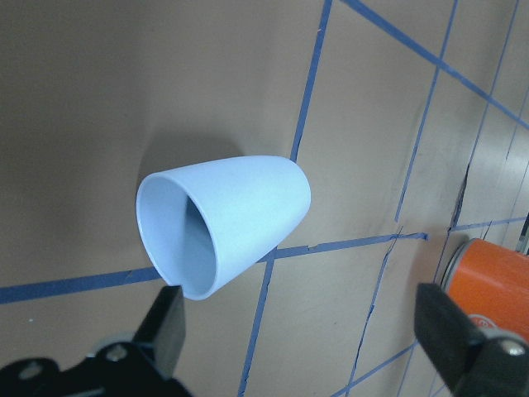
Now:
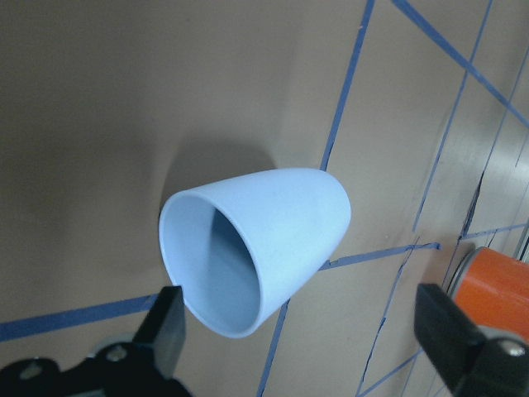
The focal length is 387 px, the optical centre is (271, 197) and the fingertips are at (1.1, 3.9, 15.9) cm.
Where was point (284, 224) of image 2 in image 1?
[244, 203]
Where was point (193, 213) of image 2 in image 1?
[166, 194]
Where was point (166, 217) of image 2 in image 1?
[141, 198]
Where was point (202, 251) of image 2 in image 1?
[176, 230]
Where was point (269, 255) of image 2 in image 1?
[227, 231]
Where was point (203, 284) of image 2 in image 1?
[178, 259]
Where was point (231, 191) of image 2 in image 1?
[196, 174]
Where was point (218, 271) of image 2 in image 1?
[192, 249]
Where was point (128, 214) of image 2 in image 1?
[107, 195]
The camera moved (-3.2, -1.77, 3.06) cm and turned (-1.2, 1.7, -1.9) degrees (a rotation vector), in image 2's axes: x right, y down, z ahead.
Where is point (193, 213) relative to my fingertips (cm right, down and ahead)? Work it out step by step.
Match in image 1: (166, 194)
Lens distortion: small
Without the rotation = (166, 194) rotated by (1.2, -1.7, 1.9) degrees = (154, 182)
Disparity in x = 154 - 193 = -39 px
Pixels from centre = 154 - 271 = -117 px
Depth = (focal length × move right - pixels from centre × move ahead) / disparity = (387 × (-3.2) - (-117) × 3.06) / (-39) = (-1238.4 - (-358.02)) / (-39) = -880.38 / (-39) = 22.6 cm
Right of the camera = (x - centre x) × depth / focal length = (193 - 271) × 22.6 / 387 = -4.6 cm
Down from the camera = (y - centre y) × depth / focal length = (213 - 197) × 22.6 / 387 = 0.9 cm
Offset = (right, down, depth) - fingertips = (-4.6, 0.9, 22.6) - (1.1, 3.9, 15.9) = (-5.7, -3.0, 6.7) cm
Would the fingertips close on that exact spot? no
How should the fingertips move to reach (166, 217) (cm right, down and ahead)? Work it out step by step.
Match in image 1: (141, 198)
Lens distortion: small
Without the rotation = (141, 198) rotated by (1.2, -1.7, 1.9) degrees = (128, 185)
Disparity in x = 128 - 166 = -38 px
Pixels from centre = 128 - 271 = -143 px
Depth = (focal length × move right - pixels from centre × move ahead) / disparity = (387 × (-3.2) - (-143) × 3.06) / (-38) = (-1238.4 - (-437.58)) / (-38) = -800.82 / (-38) = 21.1 cm
Right of the camera = (x - centre x) × depth / focal length = (166 - 271) × 21.1 / 387 = -5.7 cm
Down from the camera = (y - centre y) × depth / focal length = (217 - 197) × 21.1 / 387 = 1.1 cm
Offset = (right, down, depth) - fingertips = (-5.7, 1.1, 21.1) - (1.1, 3.9, 15.9) = (-6.8, -2.8, 5.2) cm
Would the fingertips close on that exact spot? no
